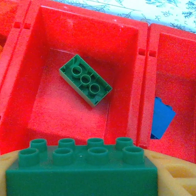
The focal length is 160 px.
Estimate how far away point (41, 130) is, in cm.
20.1
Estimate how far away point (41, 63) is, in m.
0.205
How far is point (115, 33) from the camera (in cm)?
16.9
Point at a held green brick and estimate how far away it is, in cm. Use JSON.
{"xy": [81, 170], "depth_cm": 5.9}
